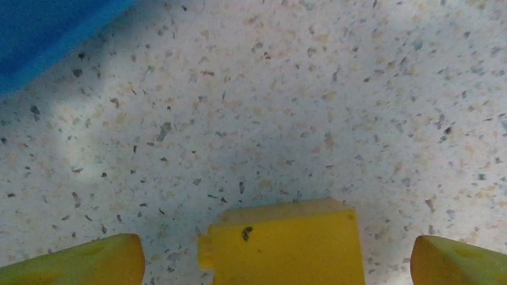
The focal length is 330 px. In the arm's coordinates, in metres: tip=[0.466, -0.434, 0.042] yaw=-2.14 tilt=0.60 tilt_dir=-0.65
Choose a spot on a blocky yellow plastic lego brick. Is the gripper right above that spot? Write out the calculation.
Blocky yellow plastic lego brick: pixel (288, 272)
Going straight down, the gripper lands at: (275, 253)
Gap right in the picture ≈ 0.003 m
Gap up in the picture ≈ -0.003 m
Picture right, in the arm's axes = (cos(yaw), sin(yaw)) = (cos(-2.14), sin(-2.14)) = (-0.539, -0.842)
Picture up, in the arm's axes = (-sin(yaw), cos(yaw)) = (0.842, -0.539)
Move = gap right × picture right + gap up × picture up = 0.003 × (-0.539, -0.842) + (-0.003) × (0.842, -0.539) = (-0.004, -0.001) m
New position = tip + move = (0.466, -0.434) + (-0.004, -0.001) = (0.462, -0.435) m
Distance to move = √((-0.004)² + (-0.001)²) = 0.004 m
Lined up (within 0.02 m)? 0.004 < 0.02, so yes
